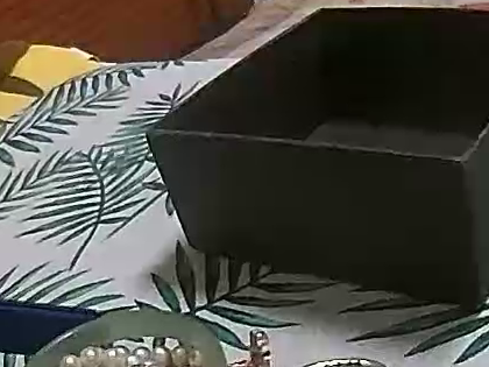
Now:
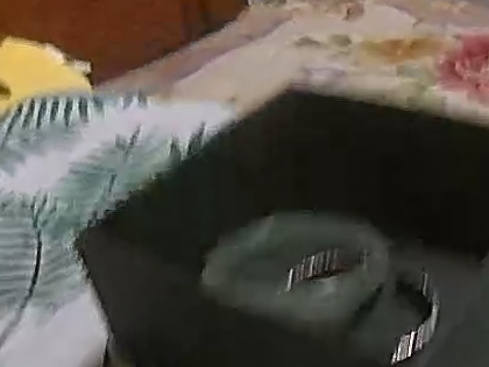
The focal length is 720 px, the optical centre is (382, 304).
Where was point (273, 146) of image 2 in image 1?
[310, 61]
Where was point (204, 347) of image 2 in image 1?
[272, 204]
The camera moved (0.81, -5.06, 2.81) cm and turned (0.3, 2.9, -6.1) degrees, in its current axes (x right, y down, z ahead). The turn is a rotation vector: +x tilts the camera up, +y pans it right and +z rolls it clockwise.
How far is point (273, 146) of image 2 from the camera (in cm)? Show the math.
Same point in image 1: (310, 61)
Lens distortion: too large to triangulate
Depth ≈ 29.7 cm
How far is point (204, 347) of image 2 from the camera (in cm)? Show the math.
Same point in image 1: (272, 204)
Lens distortion: small
Without the rotation = (272, 204) rotated by (-0.3, -2.9, 6.1) degrees = (246, 194)
Parallax in y = 194 - 347 = -153 px
Pixels from centre = 194 - 304 = -110 px
Depth = (focal length · move down - pixels from centre · move ahead) / parallax = (720 · (-5.06) - (-110) · 2.81) / (-153) = (-3643.2 - (-309.1)) / (-153) = -3334.1 / (-153) = 21.8 cm
